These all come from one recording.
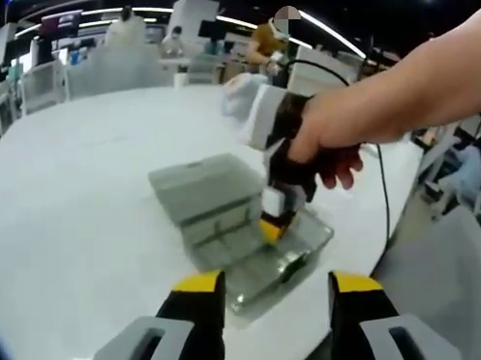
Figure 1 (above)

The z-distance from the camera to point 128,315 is 15.8 cm.
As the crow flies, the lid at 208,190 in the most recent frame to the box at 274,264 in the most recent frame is 14.5 cm.
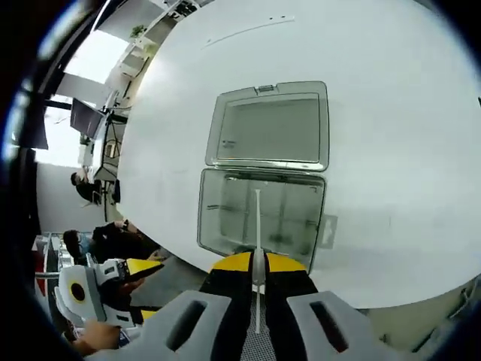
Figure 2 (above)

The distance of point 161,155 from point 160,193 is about 9.5 cm.
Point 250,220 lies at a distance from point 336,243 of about 12.6 cm.
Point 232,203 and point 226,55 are 33.5 cm apart.
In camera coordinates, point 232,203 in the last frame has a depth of 24.4 cm.
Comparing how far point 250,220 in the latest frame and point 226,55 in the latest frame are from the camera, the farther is point 226,55 in the latest frame.
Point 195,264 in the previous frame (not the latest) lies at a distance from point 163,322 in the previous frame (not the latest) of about 17.8 cm.
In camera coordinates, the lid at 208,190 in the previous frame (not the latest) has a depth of 31.2 cm.
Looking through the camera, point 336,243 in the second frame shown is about 17.7 cm away.
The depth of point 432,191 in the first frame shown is 188.3 cm.
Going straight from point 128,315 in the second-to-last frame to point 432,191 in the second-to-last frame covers 320.1 cm.
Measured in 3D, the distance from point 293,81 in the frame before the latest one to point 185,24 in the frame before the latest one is 367.6 cm.
